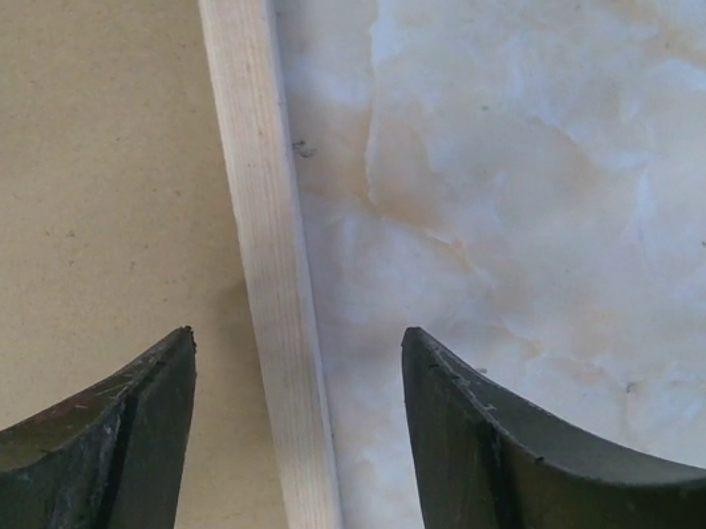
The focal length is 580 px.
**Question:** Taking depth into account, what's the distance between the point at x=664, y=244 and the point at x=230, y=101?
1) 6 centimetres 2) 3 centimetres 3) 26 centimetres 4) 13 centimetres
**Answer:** 4

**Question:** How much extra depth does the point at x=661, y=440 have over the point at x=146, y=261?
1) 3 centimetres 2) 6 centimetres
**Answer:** 1

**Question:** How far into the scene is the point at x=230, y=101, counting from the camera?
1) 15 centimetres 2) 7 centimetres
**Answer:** 1

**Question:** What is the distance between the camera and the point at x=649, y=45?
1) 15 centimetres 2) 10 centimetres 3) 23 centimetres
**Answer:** 1

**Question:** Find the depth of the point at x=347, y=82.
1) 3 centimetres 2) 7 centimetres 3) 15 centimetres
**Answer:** 3

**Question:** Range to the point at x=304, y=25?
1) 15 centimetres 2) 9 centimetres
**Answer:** 1

